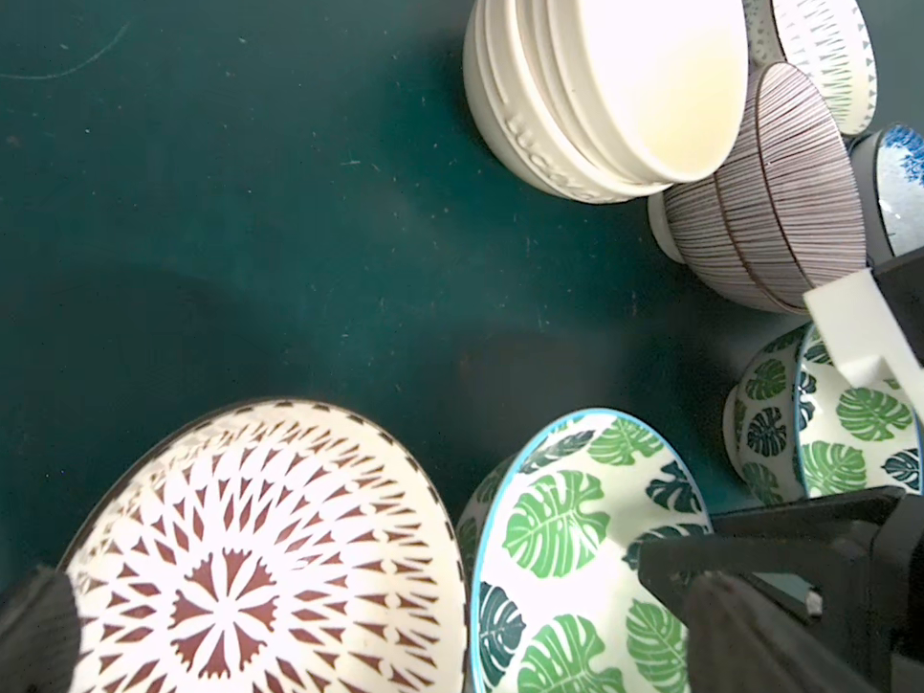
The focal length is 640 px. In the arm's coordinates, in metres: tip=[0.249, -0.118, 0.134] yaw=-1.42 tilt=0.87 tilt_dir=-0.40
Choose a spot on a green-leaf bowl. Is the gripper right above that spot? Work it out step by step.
Green-leaf bowl: at (579, 685)
Where the gripper would land: (188, 521)
Error right in the image ≈ 0.152 m
Error up in the image ≈ -0.067 m
Image right, in the arm's axes = (cos(yaw), sin(yaw)) = (cos(-1.42), sin(-1.42)) = (0.150, -0.989)
Image up, in the arm's axes = (-sin(yaw), cos(yaw)) = (0.989, 0.150)
Move = error right × image right + error up × image up = 0.152 × (0.150, -0.989) + (-0.067) × (0.989, 0.150) = (-0.043, -0.160) m
Goal = tip + move = (0.249, -0.118) + (-0.043, -0.160) = (0.206, -0.278) m
Distance to move = √((-0.043)² + (-0.160)²) = 0.166 m
Lined up (within 0.02 m)? 0.166 ≥ 0.02, so no
